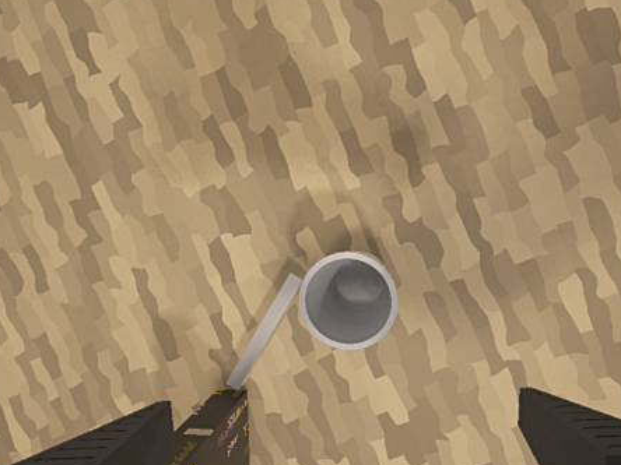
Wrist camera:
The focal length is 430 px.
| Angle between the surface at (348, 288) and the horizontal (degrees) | 1 degree |
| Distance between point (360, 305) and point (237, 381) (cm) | 9.6 cm |
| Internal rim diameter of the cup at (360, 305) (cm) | 4.5 cm |
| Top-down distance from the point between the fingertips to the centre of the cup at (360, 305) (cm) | 1.9 cm |
